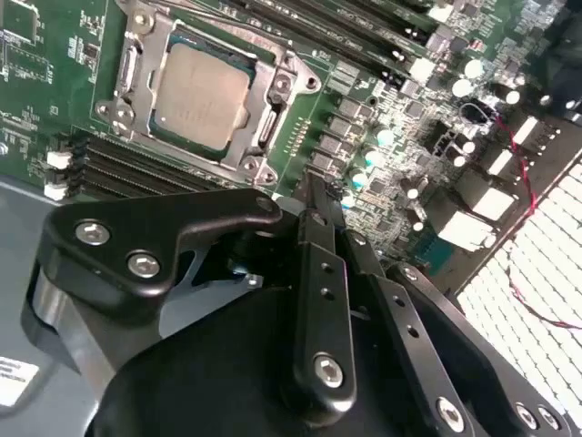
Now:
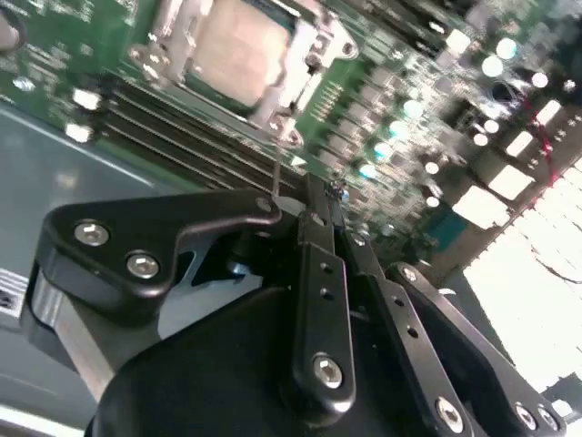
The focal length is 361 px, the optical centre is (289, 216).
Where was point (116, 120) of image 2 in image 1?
[92, 174]
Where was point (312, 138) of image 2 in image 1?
[287, 174]
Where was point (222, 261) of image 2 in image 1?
on the gripper
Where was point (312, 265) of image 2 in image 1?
on the gripper
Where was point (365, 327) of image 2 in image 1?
on the gripper
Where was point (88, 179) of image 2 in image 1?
hidden
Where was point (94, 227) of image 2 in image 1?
on the gripper
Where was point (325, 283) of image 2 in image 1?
on the gripper
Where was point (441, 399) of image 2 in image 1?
on the gripper
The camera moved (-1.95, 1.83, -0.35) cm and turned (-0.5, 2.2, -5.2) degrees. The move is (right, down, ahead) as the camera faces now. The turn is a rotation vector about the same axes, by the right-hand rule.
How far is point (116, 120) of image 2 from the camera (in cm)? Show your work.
In image 1: (92, 174)
Lens distortion: small
With the camera's turn undone = (92, 174) rotated by (0.5, -2.2, 5.2) degrees = (78, 151)
Disparity in x = 78 - 116 = -38 px
Pixels from centre = 78 - 289 = -211 px
Depth = (focal length × move right - pixels from centre × move ahead) / disparity = (361 × (-1.95) - (-211) × (-0.35)) / (-38) = (-703.95 - 73.85) / (-38) = -777.8 / (-38) = 20.5 cm
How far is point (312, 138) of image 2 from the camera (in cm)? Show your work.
In image 1: (287, 174)
Lens distortion: small
With the camera's turn undone = (287, 174) rotated by (0.5, -2.2, 5.2) degrees = (277, 170)
Disparity in x = 277 - 312 = -35 px
Pixels from centre = 277 - 289 = -12 px
Depth = (focal length × move right - pixels from centre × move ahead) / disparity = (361 × (-1.95) - (-12) × (-0.35)) / (-35) = (-703.95 - 4.2) / (-35) = -708.15 / (-35) = 20.2 cm
